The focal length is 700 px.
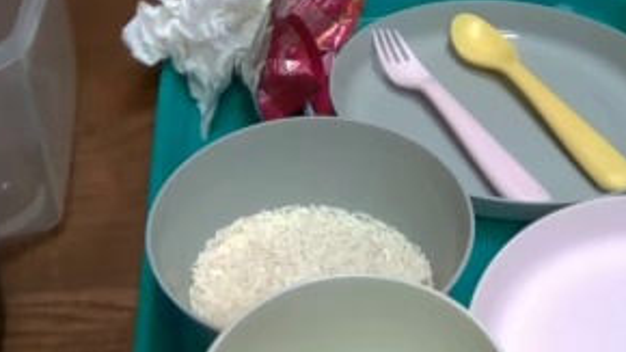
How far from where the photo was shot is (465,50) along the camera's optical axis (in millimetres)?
413

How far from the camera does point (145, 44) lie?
38.1 cm

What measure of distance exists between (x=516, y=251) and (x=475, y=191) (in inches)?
2.31

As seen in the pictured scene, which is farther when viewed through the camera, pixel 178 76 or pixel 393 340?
pixel 178 76

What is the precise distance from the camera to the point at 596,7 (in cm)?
46.2

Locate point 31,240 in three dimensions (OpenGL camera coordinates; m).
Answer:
(-0.129, -0.030, -0.325)

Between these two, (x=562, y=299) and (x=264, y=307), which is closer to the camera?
(x=264, y=307)

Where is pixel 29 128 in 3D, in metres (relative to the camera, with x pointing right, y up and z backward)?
(-0.113, 0.019, -0.284)

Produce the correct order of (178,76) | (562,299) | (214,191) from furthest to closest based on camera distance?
(178,76)
(214,191)
(562,299)

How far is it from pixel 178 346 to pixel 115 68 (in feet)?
0.73

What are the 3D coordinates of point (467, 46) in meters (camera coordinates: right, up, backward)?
(0.091, 0.076, -0.413)

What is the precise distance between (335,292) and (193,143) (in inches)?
7.91

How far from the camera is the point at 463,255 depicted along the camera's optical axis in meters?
0.26

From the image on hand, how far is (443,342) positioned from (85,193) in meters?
0.23

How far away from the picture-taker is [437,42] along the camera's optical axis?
43.0cm

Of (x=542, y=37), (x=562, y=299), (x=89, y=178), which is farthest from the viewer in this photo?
(x=542, y=37)

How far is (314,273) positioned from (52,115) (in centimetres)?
14.1

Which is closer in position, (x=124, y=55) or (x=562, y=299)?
(x=562, y=299)

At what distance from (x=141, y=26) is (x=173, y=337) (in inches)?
7.26

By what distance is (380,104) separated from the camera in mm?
385

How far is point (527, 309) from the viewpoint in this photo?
27.0 cm

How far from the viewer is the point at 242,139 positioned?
30.3 cm

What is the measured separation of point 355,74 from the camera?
392 millimetres
